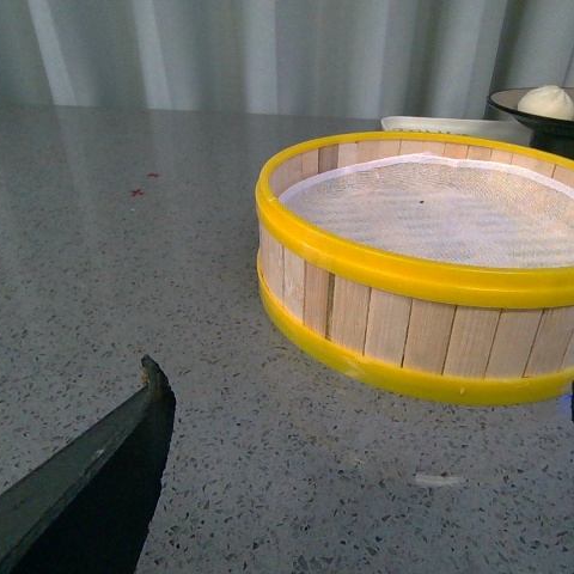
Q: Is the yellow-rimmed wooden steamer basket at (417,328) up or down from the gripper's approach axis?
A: down
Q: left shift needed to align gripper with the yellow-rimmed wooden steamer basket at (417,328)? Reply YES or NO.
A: NO
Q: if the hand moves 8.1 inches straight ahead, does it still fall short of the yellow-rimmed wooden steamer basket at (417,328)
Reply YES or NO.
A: NO
